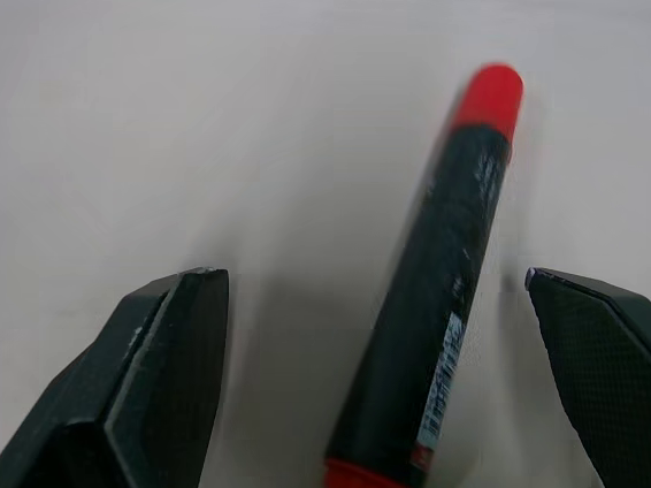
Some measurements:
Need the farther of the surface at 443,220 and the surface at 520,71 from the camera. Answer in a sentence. In this photo, of the surface at 443,220 and the surface at 520,71, the more distant one is the surface at 520,71.
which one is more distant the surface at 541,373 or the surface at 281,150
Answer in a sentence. Comparing the surface at 281,150 and the surface at 541,373, the more distant object is the surface at 281,150.
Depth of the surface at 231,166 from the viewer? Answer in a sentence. Seen from the camera, the surface at 231,166 lies at a depth of 4.9 in.
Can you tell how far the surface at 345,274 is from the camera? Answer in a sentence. The surface at 345,274 lies at roughly 4.3 in from the camera.
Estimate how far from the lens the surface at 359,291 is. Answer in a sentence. In camera coordinates, the surface at 359,291 has a depth of 4.3 in.
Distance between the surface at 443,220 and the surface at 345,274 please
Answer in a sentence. The surface at 345,274 lies at a distance from the surface at 443,220 of about 1.0 in.
